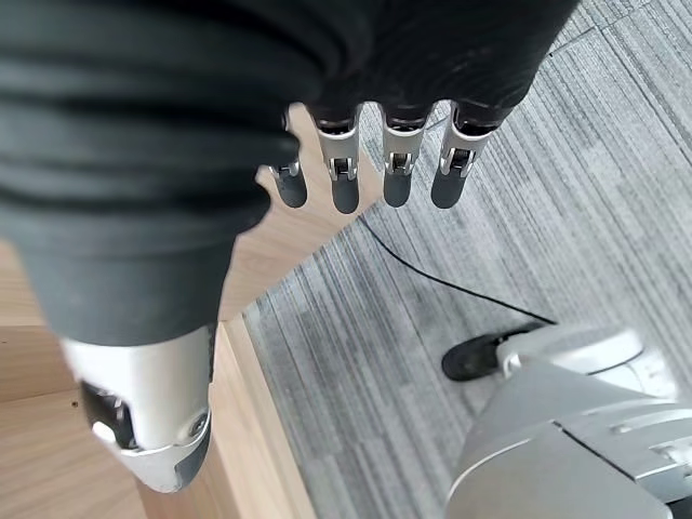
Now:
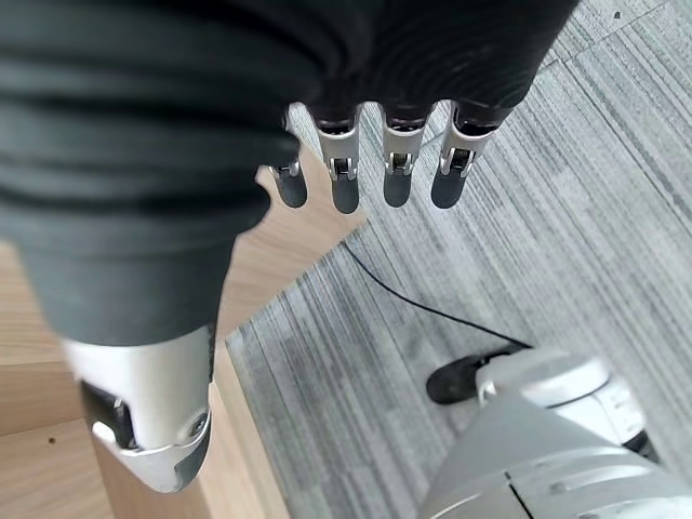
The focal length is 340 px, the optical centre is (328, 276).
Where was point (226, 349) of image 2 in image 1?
[243, 321]
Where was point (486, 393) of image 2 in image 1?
[510, 364]
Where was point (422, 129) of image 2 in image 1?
on the gripper
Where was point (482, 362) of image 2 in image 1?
[500, 340]
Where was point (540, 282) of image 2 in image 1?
[564, 261]
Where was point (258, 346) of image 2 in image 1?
[275, 319]
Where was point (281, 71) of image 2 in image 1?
on the gripper
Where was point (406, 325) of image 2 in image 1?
[422, 302]
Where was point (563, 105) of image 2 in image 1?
[598, 75]
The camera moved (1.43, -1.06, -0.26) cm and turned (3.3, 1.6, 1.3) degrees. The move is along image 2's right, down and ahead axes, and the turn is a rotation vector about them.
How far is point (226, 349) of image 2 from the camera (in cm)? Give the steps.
Match in image 1: (243, 321)
Lens distortion: small
Corrected for the turn = (243, 321) rotated by (-3.3, -1.6, -1.3) degrees = (233, 344)
Shift in x = 233 - 226 = 7 px, too small to triangulate
Depth by eye ≈ 75.5 cm
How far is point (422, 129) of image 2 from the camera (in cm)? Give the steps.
Match in image 1: it moves with the camera, so can't triangulate
Depth by eye ≈ 13.6 cm
